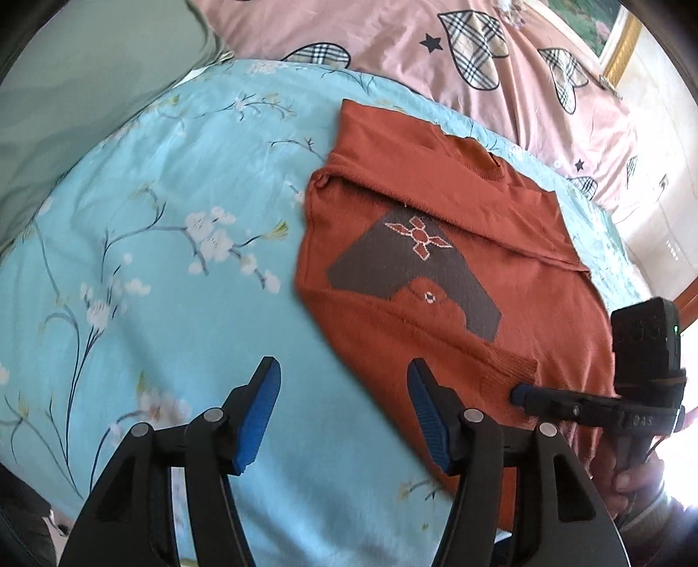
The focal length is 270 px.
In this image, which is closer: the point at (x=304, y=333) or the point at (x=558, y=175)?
The point at (x=304, y=333).
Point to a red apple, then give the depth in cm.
I don't see the red apple anywhere in the frame.
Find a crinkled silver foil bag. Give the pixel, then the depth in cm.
There isn't a crinkled silver foil bag in this view.
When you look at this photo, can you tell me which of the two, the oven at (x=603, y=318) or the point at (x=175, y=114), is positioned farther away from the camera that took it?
I can't answer that: there isn't an oven in the photo.
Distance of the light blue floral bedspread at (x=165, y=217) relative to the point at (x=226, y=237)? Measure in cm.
~6.0 cm.
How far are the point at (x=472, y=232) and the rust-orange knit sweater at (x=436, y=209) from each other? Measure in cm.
~5.5 cm.
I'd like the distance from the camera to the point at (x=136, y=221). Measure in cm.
~16.6 cm.
